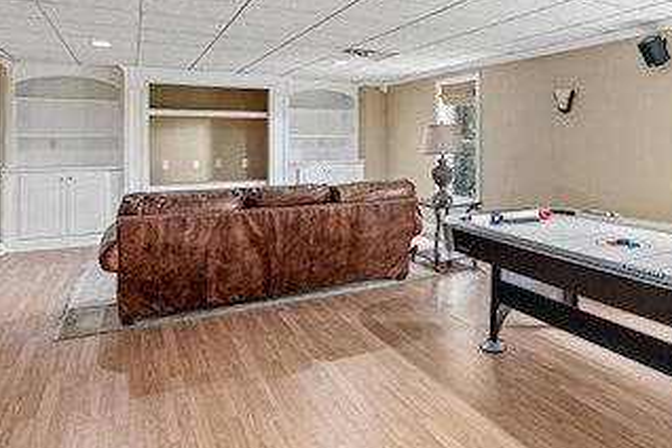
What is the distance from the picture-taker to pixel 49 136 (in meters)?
7.26

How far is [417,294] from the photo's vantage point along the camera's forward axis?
14.6 ft

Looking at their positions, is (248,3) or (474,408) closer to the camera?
(474,408)

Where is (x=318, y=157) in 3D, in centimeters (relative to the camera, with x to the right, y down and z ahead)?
(-22, -112, 843)

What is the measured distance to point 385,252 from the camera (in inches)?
186

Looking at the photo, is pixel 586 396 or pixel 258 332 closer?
pixel 586 396

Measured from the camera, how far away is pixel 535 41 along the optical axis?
14.3ft

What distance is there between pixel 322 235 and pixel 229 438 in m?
2.07

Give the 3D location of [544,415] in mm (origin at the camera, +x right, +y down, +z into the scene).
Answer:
(1023, 909, 2495)

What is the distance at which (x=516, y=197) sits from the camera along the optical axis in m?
5.33

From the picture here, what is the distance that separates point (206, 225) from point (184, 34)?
181 cm

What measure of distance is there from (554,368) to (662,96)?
231cm

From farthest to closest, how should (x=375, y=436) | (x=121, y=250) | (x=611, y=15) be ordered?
(x=121, y=250) > (x=611, y=15) > (x=375, y=436)

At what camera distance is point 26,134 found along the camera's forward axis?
23.5 ft

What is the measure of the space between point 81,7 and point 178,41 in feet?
4.17

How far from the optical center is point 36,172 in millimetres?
6849

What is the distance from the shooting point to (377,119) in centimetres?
834

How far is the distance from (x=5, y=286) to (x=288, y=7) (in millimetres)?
3724

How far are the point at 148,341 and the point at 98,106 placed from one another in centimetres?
472

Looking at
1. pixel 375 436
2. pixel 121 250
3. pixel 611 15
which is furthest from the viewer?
pixel 121 250

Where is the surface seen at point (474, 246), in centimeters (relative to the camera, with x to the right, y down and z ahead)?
(87, 13, 311)

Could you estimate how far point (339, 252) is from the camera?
4541 millimetres

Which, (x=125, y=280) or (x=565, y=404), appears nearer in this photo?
(x=565, y=404)
